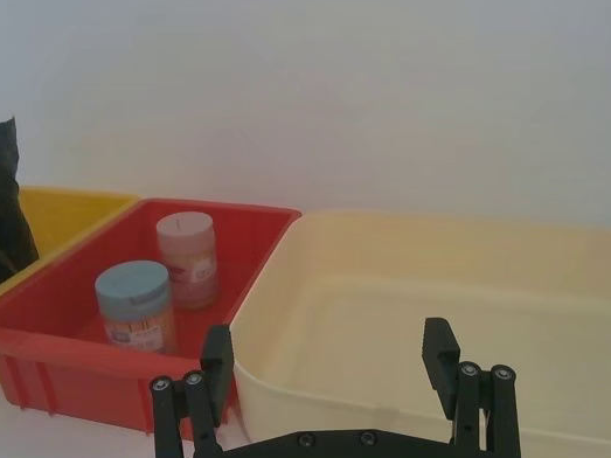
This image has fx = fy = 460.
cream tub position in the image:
(493,290)
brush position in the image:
Not in the image.
